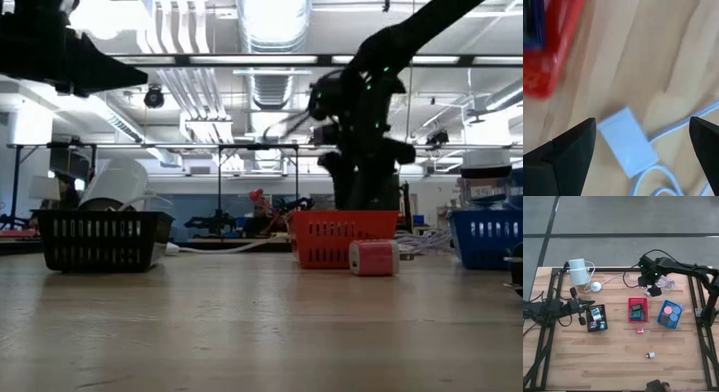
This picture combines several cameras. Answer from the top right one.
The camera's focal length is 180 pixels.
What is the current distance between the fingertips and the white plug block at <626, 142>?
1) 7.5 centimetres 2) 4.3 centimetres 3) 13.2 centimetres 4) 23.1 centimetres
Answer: 1) 7.5 centimetres
